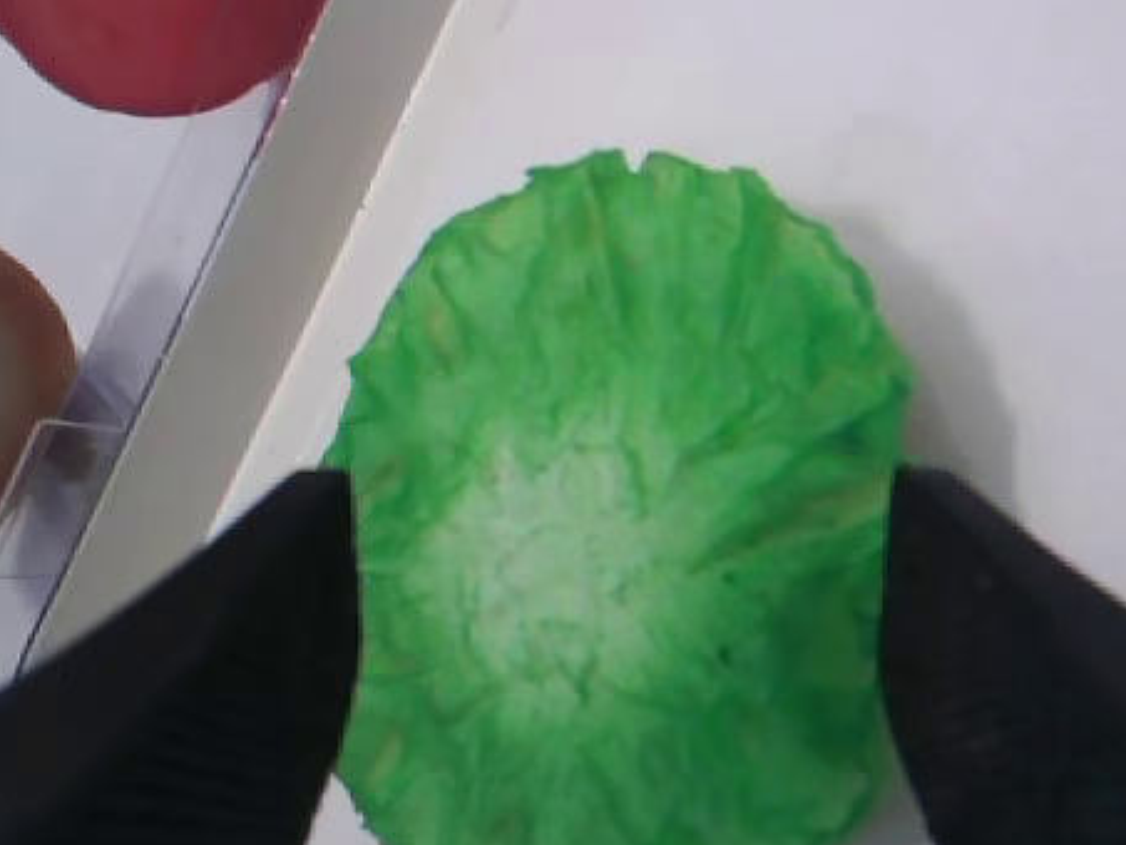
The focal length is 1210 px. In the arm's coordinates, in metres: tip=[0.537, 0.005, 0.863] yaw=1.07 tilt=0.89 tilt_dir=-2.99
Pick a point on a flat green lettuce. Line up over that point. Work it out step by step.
Flat green lettuce: at (627, 562)
Going straight down, the gripper lands at: (850, 575)
Error right in the picture ≈ -0.037 m
Error up in the picture ≈ 0.004 m
Picture right, in the arm's axes = (cos(yaw), sin(yaw)) = (cos(1.07), sin(1.07)) = (0.480, 0.877)
Picture up, in the arm's axes = (-sin(yaw), cos(yaw)) = (-0.877, 0.480)
Move = error right * picture right + error up * picture up = -0.037 * (0.480, 0.877) + 0.004 * (-0.877, 0.480) = (-0.021, -0.031) m
Target = tip + move = (0.537, 0.005) + (-0.021, -0.031) = (0.516, -0.026) m
Length of the move = sqrt((-0.021)^2 + (-0.031)^2) = 0.037 m
Lined up already (within 0.02 m)? 0.037 >= 0.02, so no
